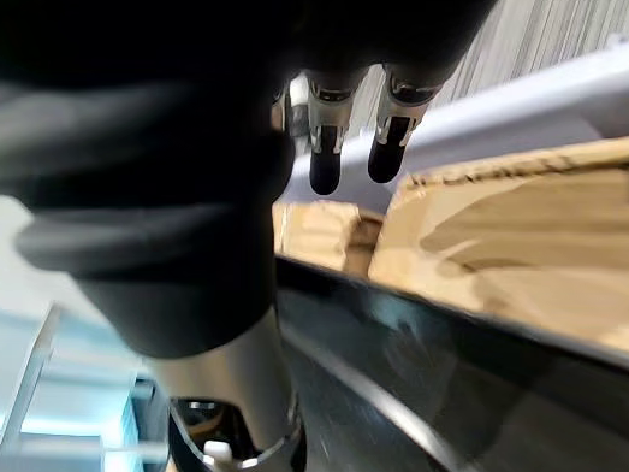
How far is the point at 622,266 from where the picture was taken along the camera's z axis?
0.111m

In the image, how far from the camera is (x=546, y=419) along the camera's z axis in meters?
0.122

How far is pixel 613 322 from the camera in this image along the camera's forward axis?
0.365 feet

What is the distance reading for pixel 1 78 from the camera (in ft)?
0.142

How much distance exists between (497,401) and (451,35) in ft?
0.399

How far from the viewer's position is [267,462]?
0.088m

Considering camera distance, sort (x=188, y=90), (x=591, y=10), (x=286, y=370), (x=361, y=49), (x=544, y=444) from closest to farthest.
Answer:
(x=188, y=90), (x=361, y=49), (x=286, y=370), (x=544, y=444), (x=591, y=10)

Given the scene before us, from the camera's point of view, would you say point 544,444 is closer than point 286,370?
No

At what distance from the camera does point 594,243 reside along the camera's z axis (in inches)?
4.62

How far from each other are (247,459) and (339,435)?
0.257 ft

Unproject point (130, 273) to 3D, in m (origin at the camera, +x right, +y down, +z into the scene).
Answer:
(-0.028, 0.006, 0.055)

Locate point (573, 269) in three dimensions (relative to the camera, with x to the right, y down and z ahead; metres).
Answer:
(0.084, 0.011, 0.123)

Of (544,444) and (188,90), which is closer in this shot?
(188,90)

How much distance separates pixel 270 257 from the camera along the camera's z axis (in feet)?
0.235

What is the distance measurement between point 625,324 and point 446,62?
0.299ft

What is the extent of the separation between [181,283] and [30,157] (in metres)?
0.027

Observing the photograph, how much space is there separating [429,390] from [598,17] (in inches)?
29.17

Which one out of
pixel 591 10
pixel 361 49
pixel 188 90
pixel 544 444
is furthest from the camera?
pixel 591 10

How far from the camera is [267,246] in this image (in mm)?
68

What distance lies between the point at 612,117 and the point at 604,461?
0.103 metres

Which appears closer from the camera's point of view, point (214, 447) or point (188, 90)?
point (188, 90)

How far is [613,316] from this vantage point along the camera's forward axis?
11.2 cm

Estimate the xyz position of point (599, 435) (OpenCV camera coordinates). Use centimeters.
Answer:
(8.6, 6.0, 11.1)
